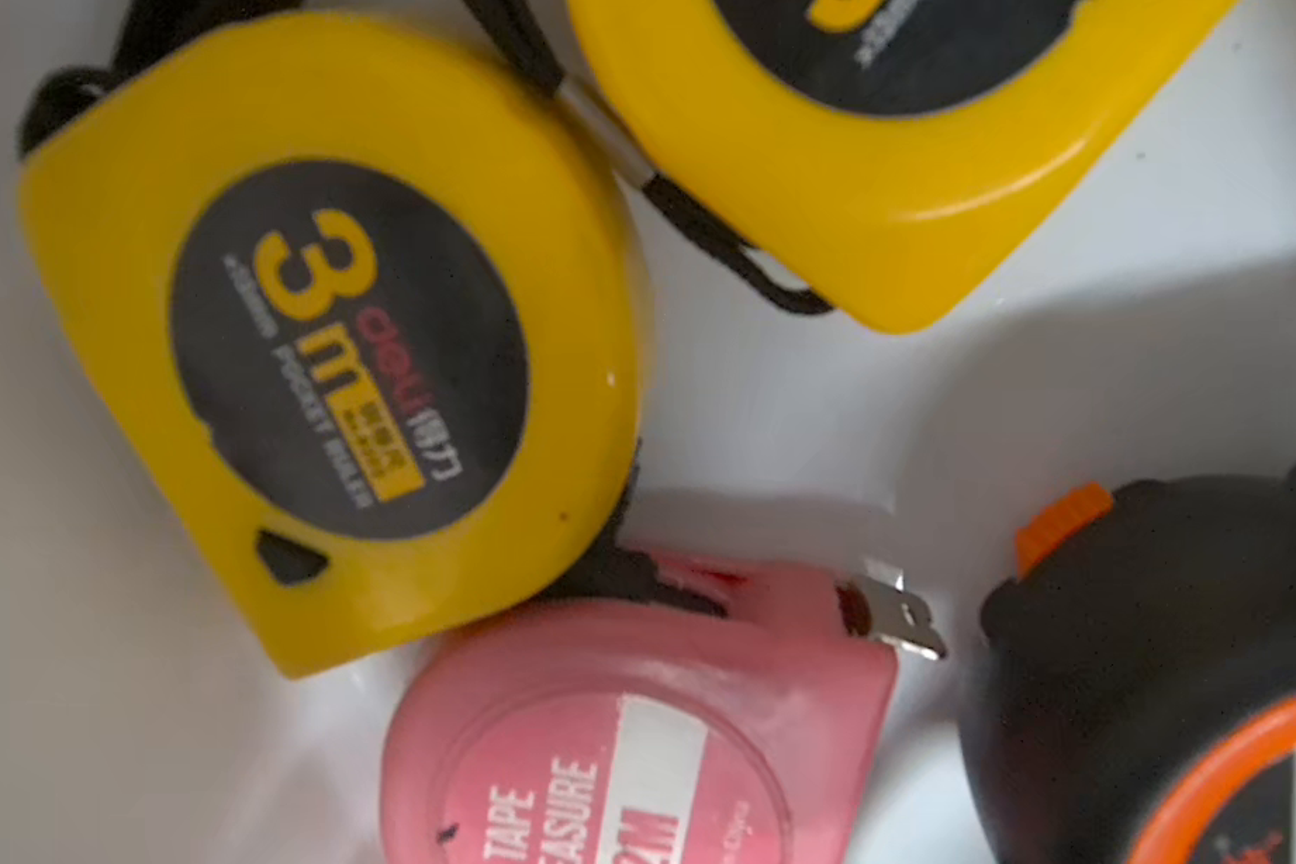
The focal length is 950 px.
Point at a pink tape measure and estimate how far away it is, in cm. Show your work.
Location: (626, 747)
Endpoints: (426, 670), (844, 849)
Size in the image = sqrt((844 - 426)^2 + (849 - 670)^2) = 455 px
Real size ≈ 5.3 cm
Depth = focal length * real size / size in the image = 950 * 5.3 / 455 = 11.1 cm
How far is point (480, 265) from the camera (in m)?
0.084
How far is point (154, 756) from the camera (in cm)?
11.1
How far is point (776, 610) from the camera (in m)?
0.110
